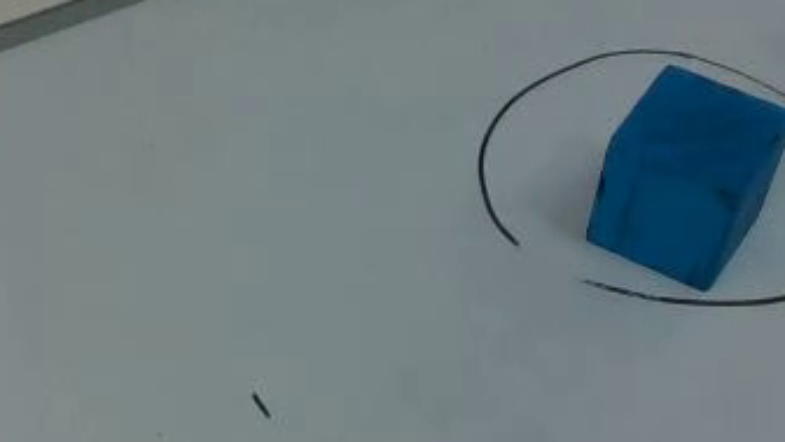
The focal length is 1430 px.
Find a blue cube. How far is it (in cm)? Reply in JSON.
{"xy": [690, 176], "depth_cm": 48.6}
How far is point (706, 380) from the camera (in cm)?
49.1
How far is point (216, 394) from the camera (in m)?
0.490
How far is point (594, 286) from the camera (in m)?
0.519
